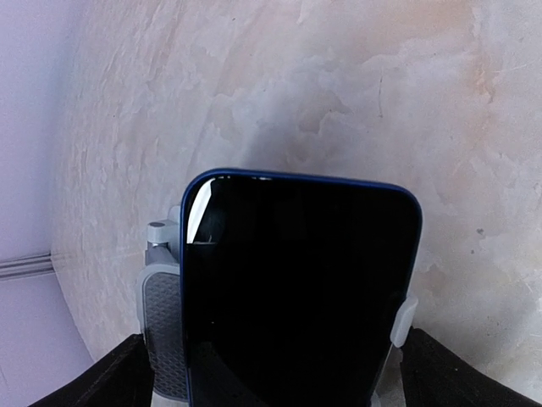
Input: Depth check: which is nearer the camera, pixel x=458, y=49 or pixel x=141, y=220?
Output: pixel x=458, y=49
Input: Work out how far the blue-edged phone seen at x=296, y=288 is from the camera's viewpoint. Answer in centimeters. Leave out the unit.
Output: 8
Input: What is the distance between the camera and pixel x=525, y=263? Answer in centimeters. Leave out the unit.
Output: 7
